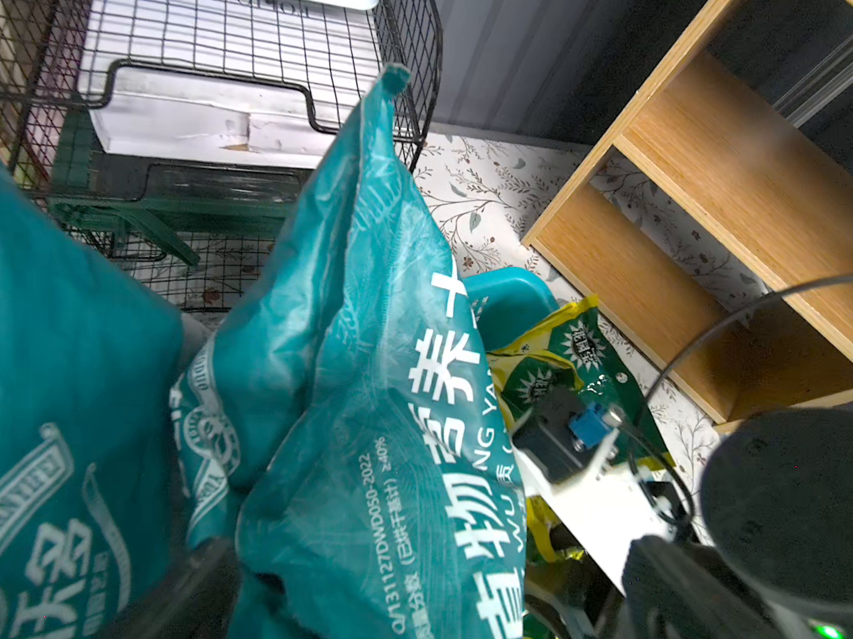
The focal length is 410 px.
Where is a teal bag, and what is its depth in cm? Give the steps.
Pixel: (379, 376)
Opposite edges: (174, 433), (488, 370)
Span in the image = sqrt((488 - 174)**2 + (433 - 370)**2) = 320 px
Physical span ~ 11.6 cm
Depth = focal length * physical span / span in the image = 410 * 11.6 / 320 = 14.9 cm
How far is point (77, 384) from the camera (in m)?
0.100
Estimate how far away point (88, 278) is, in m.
0.107
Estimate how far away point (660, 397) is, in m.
0.480
